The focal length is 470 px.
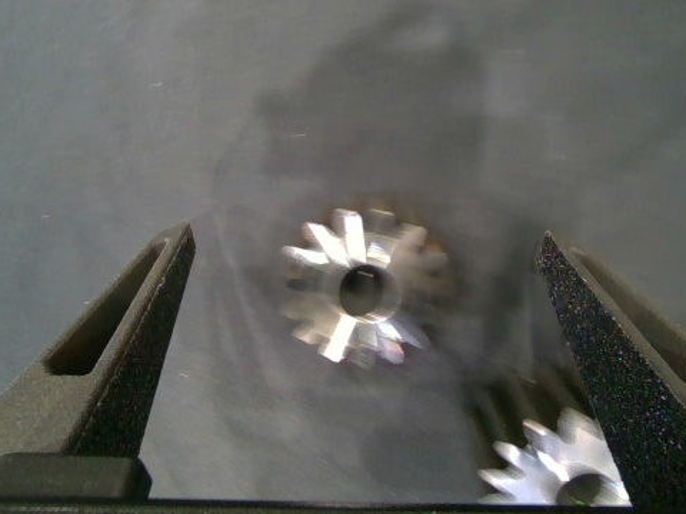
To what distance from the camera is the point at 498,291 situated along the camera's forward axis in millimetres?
146

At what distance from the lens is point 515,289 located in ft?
0.477

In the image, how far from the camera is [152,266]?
104 mm

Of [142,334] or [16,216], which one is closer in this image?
[142,334]

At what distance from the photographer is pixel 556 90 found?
129 mm

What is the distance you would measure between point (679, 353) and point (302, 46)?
11.4 centimetres

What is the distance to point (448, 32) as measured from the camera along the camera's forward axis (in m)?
0.126

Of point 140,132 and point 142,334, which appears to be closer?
point 142,334

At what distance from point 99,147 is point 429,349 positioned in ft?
0.397

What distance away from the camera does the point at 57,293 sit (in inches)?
5.95

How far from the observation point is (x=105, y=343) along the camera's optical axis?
0.087m

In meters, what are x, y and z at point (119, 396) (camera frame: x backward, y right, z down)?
(-0.078, -0.038, 0.024)

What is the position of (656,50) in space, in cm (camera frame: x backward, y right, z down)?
(-12.6, 8.4, -5.5)

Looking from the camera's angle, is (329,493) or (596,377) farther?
(329,493)

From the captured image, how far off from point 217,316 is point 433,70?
0.100 metres

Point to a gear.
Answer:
(363,290)

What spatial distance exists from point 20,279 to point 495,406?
0.526ft

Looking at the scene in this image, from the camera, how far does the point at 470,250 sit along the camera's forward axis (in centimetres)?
14.2
